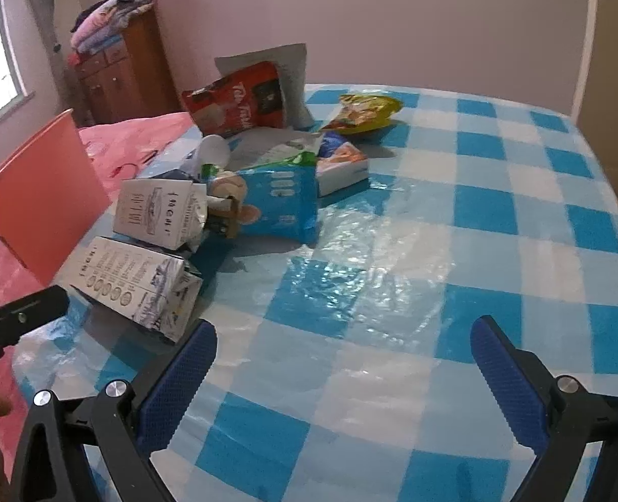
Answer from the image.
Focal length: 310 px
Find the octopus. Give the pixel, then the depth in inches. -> I'd need a view that shows the octopus, and this one doesn't.
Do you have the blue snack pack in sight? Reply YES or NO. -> YES.
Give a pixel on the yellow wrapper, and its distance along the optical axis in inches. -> <369, 111>, 13.5 inches
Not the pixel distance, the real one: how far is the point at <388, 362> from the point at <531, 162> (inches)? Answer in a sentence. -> A straight line from the point at <388, 362> to the point at <531, 162> would be 11.1 inches long.
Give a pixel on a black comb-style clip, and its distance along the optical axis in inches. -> There isn't a black comb-style clip in this view.
